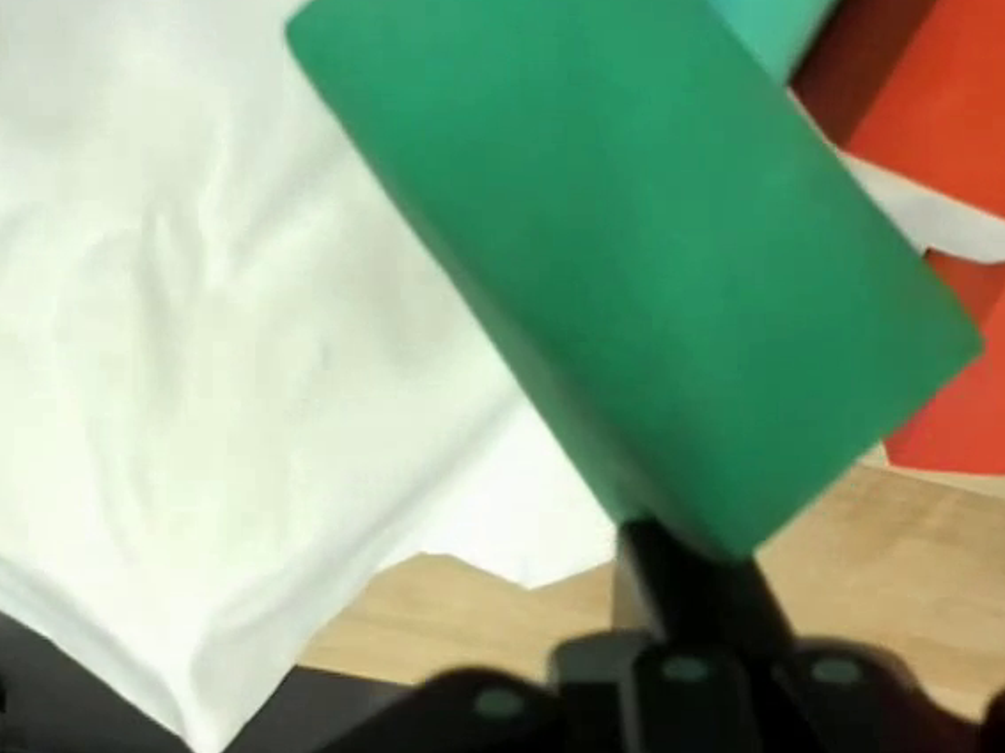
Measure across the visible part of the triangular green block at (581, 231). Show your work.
Physical size ≈ 4.1 cm
Edge pixels: (478, 317), (770, 77)
Size in pixels = √((770 - 478)² + (317 - 77)²) = 378 px
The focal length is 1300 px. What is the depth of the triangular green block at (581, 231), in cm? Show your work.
Depth = focal length · physical size / size in pixels = 1300 · 4.1 / 378 = 14.1 cm
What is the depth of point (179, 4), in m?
0.25
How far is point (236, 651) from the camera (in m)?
0.35
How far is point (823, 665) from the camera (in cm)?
12.7
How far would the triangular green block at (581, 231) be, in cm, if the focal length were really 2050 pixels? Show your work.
Depth = focal length · physical size / size in pixels = 2050 · 4.1 / 378 = 22.2 cm
